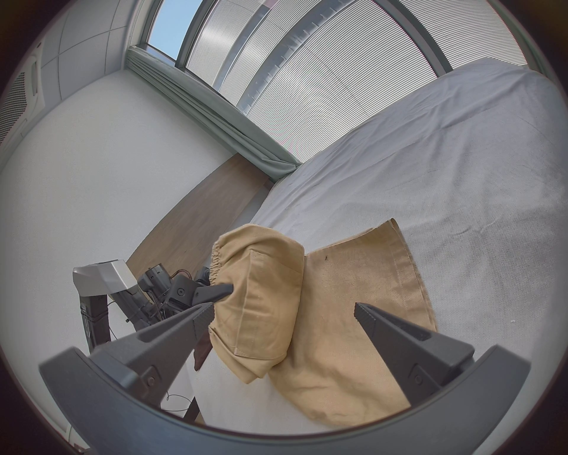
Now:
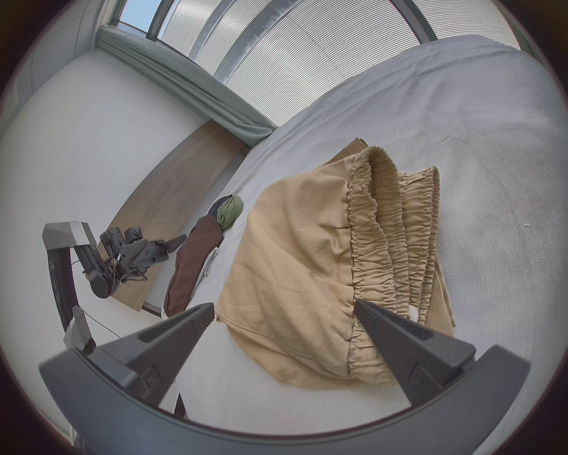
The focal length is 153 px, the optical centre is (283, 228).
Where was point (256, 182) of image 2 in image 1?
[285, 229]
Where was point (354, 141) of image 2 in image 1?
[387, 223]
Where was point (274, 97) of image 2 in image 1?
[298, 135]
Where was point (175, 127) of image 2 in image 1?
[203, 159]
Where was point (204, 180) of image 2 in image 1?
[230, 213]
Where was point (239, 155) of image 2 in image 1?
[264, 188]
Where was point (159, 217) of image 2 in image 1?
[185, 246]
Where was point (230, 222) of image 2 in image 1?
hidden
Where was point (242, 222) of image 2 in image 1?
hidden
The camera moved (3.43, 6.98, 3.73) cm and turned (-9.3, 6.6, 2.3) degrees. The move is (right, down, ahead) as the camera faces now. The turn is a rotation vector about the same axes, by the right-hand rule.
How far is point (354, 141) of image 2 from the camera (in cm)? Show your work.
Match in image 1: (387, 223)
Lens distortion: too large to triangulate
Estimated depth ≈ 17.8 cm
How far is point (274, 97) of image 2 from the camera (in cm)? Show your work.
Match in image 1: (298, 135)
Lens distortion: too large to triangulate
Estimated depth ≈ 93.6 cm
